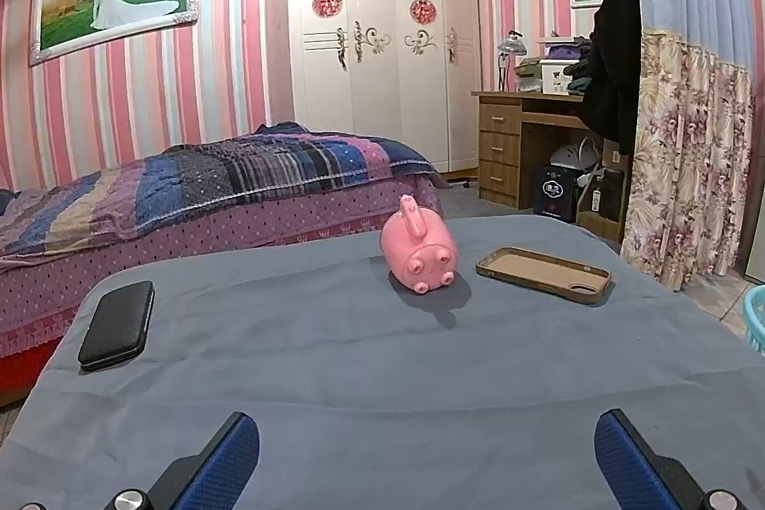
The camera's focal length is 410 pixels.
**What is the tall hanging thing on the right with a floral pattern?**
A curtain

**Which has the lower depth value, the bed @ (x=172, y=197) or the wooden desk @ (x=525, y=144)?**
The bed

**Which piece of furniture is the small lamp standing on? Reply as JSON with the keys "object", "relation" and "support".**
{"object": "lamp", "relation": "on", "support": "desk"}

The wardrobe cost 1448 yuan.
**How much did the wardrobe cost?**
1448 yuan

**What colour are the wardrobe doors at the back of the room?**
White

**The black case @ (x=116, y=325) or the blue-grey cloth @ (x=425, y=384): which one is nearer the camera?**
The blue-grey cloth

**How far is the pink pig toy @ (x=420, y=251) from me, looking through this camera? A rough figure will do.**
~16 inches

